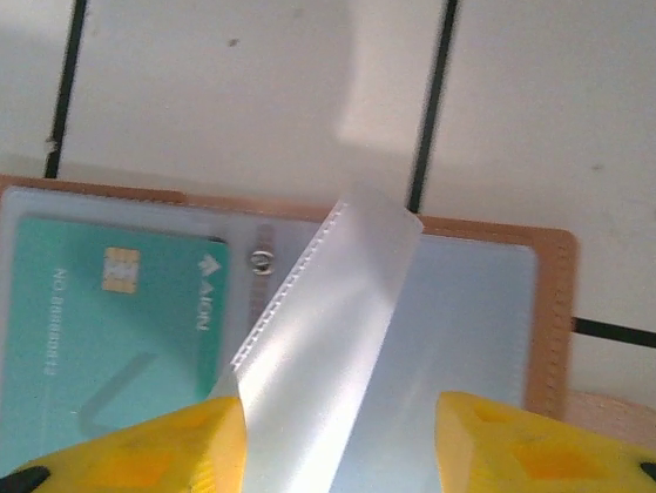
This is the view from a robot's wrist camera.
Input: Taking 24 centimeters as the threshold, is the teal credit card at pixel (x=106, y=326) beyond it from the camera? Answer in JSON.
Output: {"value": false}
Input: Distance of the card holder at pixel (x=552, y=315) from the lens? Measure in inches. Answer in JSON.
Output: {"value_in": 4.6}
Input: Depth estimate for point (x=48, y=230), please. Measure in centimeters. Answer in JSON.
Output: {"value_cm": 11.7}
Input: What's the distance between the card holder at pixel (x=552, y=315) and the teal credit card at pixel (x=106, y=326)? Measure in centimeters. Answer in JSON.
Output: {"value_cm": 11.2}
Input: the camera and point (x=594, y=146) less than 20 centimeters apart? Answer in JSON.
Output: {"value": true}
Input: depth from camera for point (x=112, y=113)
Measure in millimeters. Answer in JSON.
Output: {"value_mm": 127}
